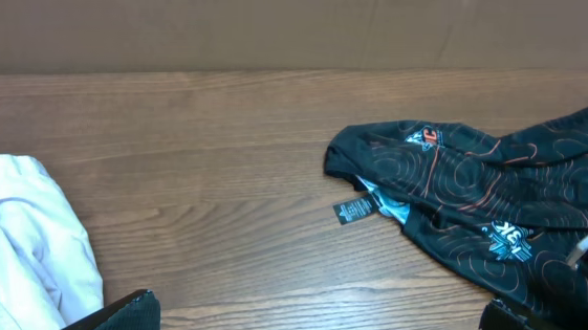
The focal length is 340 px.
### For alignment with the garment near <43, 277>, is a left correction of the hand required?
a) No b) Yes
b) Yes

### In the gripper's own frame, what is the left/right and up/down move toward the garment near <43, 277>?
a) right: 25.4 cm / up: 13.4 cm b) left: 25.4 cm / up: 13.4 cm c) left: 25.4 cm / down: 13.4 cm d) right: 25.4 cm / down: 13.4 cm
c) left: 25.4 cm / down: 13.4 cm

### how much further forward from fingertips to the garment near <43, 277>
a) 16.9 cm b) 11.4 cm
a) 16.9 cm

